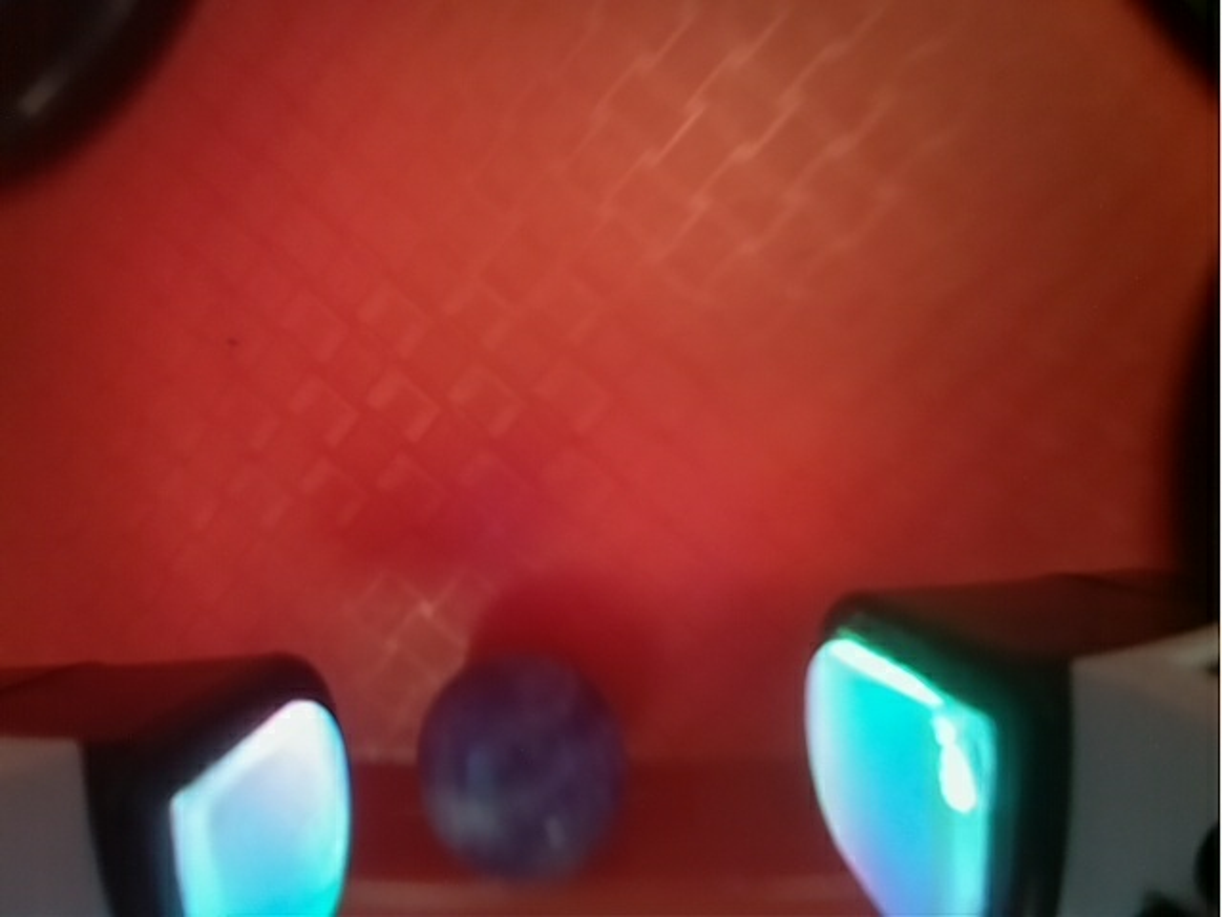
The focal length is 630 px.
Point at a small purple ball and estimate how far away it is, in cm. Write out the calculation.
Location: (520, 759)
Opposite edges: (419, 767), (625, 767)
Span in pixels = 625 - 419 = 206 px
True span ≈ 2.4 cm
Distance = focal length * true span / span in pixels = 630 * 2.4 / 206 = 7.3 cm
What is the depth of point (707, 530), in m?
0.081
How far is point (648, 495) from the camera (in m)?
0.081
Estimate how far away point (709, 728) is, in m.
0.086
